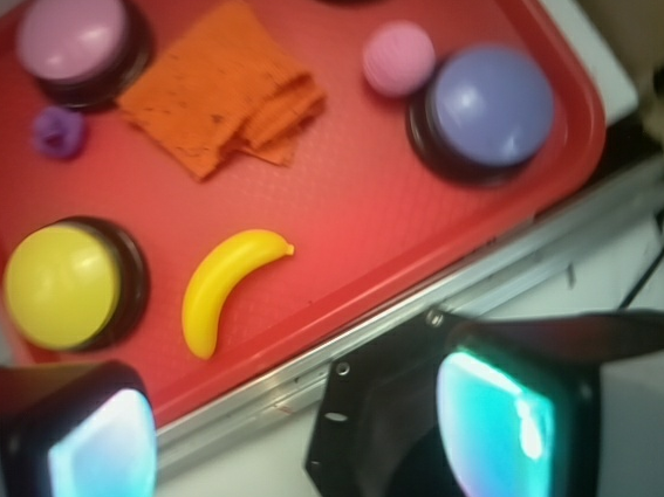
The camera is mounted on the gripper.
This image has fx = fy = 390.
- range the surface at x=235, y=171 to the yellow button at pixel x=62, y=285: 4.8 inches.
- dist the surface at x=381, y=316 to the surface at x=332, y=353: 1.5 inches.
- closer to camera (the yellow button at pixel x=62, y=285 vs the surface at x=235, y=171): The yellow button at pixel x=62, y=285.
